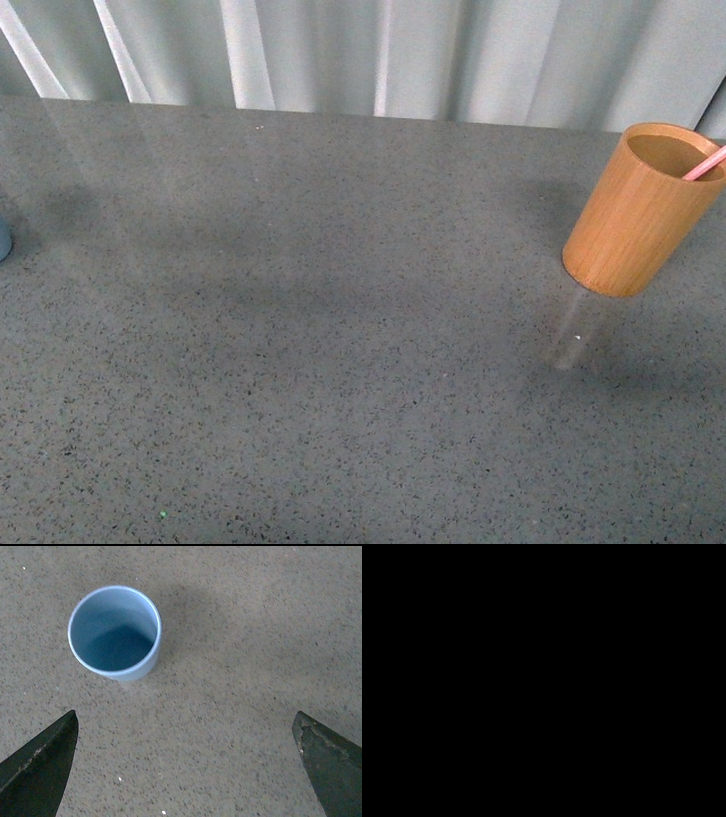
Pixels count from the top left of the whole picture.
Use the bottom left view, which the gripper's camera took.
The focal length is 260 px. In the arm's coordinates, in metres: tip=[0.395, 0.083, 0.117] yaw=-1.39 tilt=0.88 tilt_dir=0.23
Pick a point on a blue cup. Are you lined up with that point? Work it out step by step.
Blue cup: at (115, 633)
Spot straight below the gripper: (172, 746)
Offset right in the image ≈ -0.067 m
Offset up in the image ≈ 0.121 m
Image right, in the arm's axes = (cos(yaw), sin(yaw)) = (cos(-1.39), sin(-1.39)) = (0.180, -0.984)
Image up, in the arm's axes = (-sin(yaw), cos(yaw)) = (0.984, 0.180)
Move = offset right * image right + offset up * image up = -0.067 * (0.180, -0.984) + 0.121 * (0.984, 0.180) = (0.107, 0.088) m
Goal = tip + move = (0.395, 0.083) + (0.107, 0.088) = (0.502, 0.171) m
Length of the move = sqrt(0.107^2 + 0.088^2) = 0.139 m
Lined up (within 0.02 m)? 0.139 >= 0.02, so no
